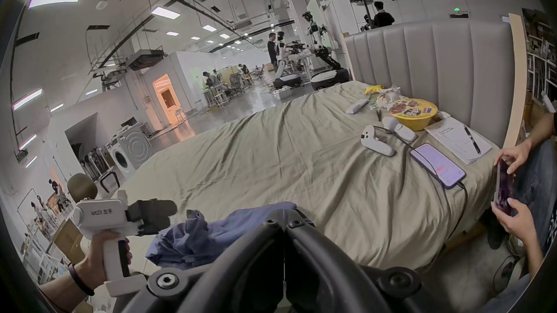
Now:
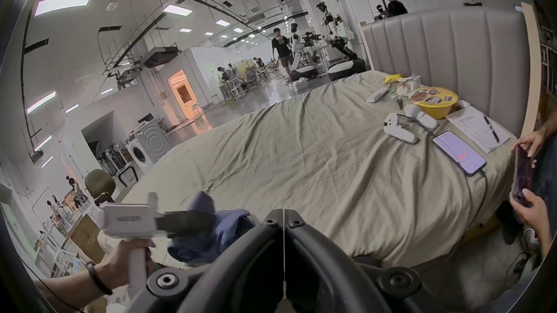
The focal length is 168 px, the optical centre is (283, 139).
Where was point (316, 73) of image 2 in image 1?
[299, 82]
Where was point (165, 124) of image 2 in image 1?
[148, 128]
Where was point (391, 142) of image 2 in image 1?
[368, 154]
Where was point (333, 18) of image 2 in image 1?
[318, 28]
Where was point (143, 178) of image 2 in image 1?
[124, 183]
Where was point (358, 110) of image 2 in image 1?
[337, 121]
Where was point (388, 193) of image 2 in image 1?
[362, 206]
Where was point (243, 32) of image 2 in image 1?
[229, 38]
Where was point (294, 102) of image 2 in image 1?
[274, 111]
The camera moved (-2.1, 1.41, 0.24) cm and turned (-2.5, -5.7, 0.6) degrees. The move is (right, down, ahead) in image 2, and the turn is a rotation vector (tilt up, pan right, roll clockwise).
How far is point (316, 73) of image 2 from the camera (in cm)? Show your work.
In image 1: (299, 82)
Lens distortion: small
Corrected for the turn = (299, 82) rotated by (2.5, 5.7, -0.6) degrees = (316, 73)
Shift in x = 316 - 316 = 0 px, too small to triangulate
Depth by eye: about 398.5 cm
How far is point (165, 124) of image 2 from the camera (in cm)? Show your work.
In image 1: (148, 128)
Lens distortion: too large to triangulate
Depth by eye: about 651.8 cm
